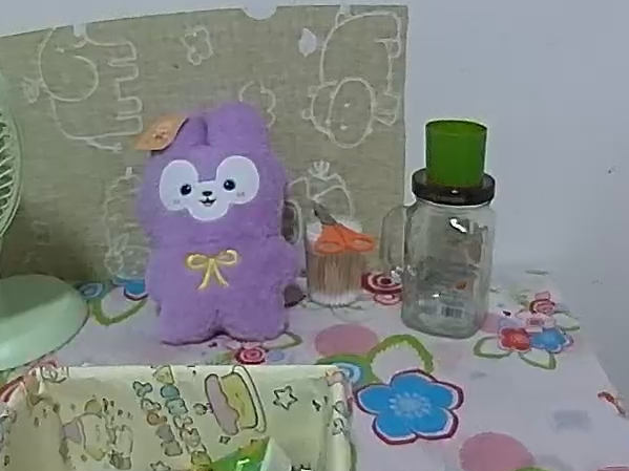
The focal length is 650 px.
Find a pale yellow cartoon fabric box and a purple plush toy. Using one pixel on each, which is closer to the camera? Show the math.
Pale yellow cartoon fabric box: at (69, 420), depth ~ 40.0 cm
Purple plush toy: at (209, 207), depth ~ 56.4 cm
Comparison: 40.0 < 56.4
Closer to the camera: pale yellow cartoon fabric box
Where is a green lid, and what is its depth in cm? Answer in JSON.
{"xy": [454, 145], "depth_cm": 49.9}
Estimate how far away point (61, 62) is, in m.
0.593
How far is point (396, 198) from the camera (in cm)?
66.1
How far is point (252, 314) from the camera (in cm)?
57.5
